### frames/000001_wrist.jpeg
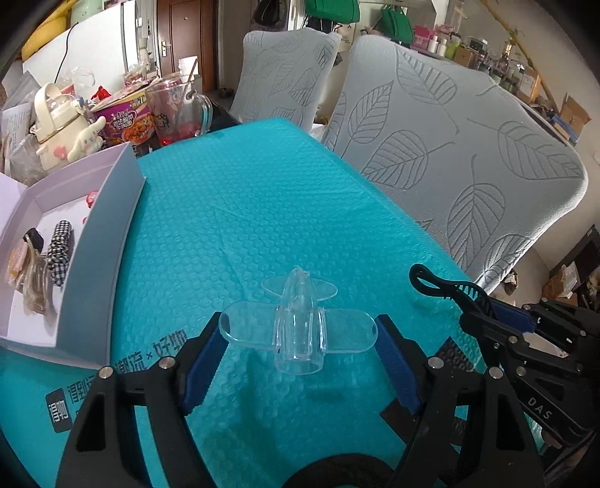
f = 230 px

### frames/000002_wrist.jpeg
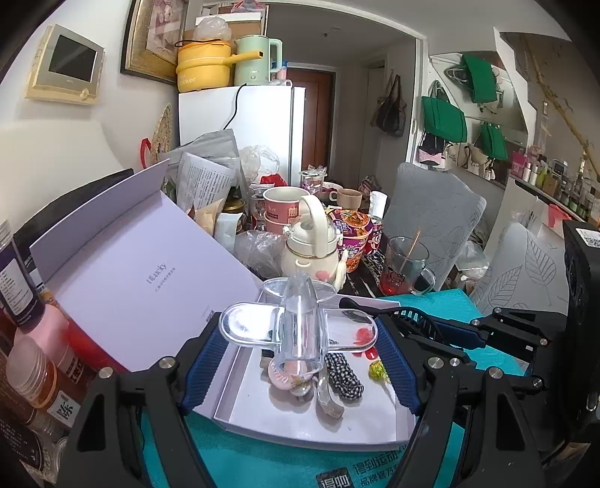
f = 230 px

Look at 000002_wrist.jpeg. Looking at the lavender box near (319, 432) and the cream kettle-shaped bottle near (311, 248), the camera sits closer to the lavender box.
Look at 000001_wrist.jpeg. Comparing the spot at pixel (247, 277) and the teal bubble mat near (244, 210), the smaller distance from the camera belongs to the spot at pixel (247, 277).
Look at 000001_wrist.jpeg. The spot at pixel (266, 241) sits 18.9 cm from the camera.
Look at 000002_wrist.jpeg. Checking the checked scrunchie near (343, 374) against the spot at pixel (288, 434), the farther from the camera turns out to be the checked scrunchie near (343, 374).
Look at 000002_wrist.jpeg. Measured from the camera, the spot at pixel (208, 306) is 25.8 cm away.
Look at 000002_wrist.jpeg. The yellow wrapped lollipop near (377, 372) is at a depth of 27.1 cm.
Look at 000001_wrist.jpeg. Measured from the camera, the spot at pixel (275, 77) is 52.3 cm away.
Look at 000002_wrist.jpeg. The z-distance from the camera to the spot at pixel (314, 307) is 10.7 cm.
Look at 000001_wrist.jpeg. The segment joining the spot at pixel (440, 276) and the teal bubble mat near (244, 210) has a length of 19.0 cm.
